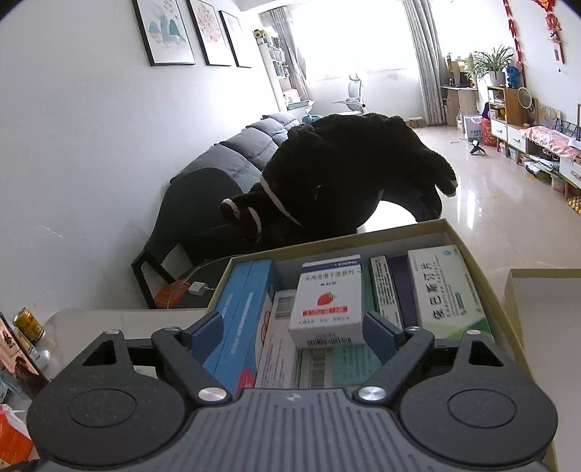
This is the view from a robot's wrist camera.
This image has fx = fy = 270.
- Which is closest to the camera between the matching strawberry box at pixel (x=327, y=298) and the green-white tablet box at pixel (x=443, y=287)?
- The green-white tablet box.
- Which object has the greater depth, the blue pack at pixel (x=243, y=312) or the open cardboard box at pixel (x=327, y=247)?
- The open cardboard box.
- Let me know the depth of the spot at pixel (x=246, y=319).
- 22.6 centimeters.
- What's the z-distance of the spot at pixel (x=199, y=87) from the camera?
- 151.0 centimeters.
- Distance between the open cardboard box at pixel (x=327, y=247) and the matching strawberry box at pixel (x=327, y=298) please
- 6.9 centimeters.
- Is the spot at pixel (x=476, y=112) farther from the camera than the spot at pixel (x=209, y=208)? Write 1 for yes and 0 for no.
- 1
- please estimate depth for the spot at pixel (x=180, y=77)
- 129.9 centimeters.
